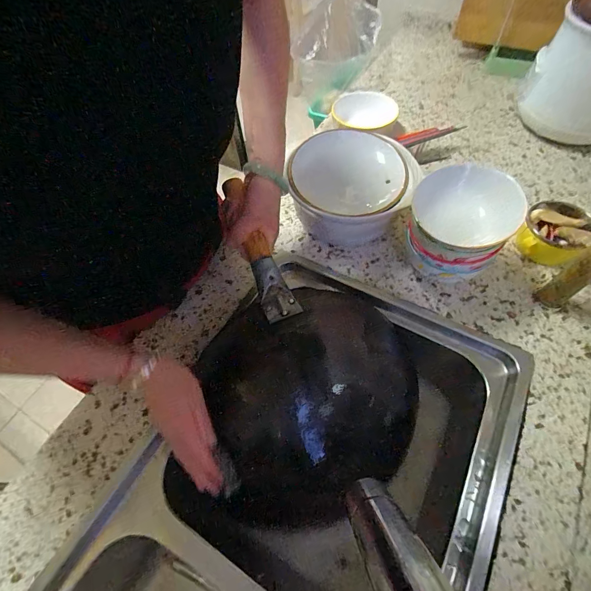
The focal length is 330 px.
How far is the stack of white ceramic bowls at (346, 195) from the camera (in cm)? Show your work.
Endpoints: (286, 176), (422, 176)
True size ≈ 23.5 cm
Apparent size = 422 − 286 = 136 px
Distance = focal length × true size ÷ apparent size = 330 × 23.5 ÷ 136 = 57.0 cm
